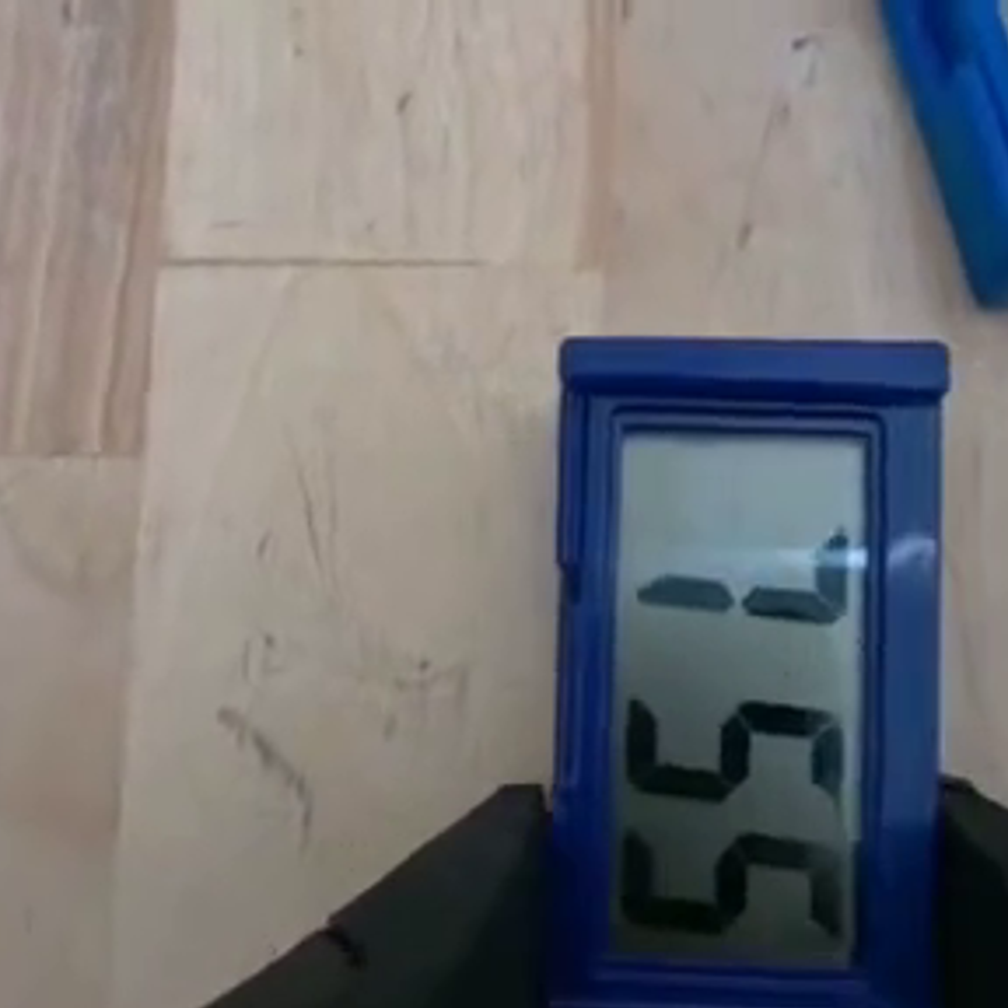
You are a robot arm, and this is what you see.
object width the digit display at x=736, y=705 = 2cm
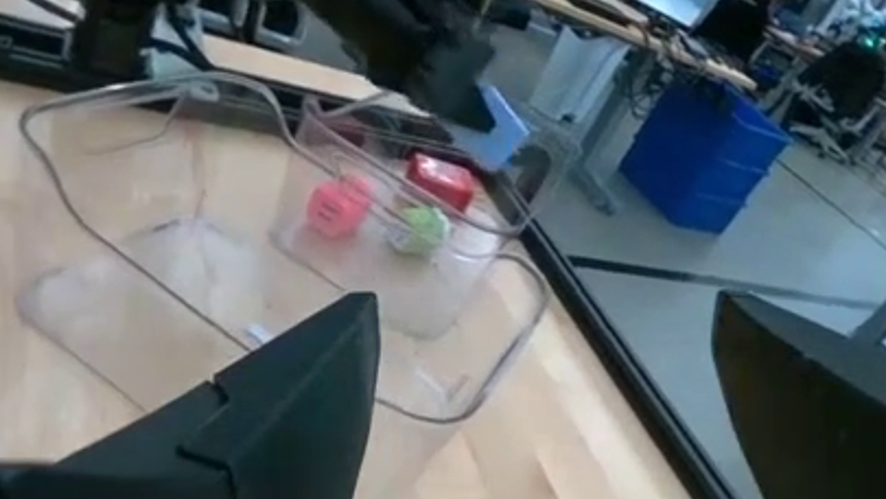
object width the red charger block at x=337, y=204 = 4cm
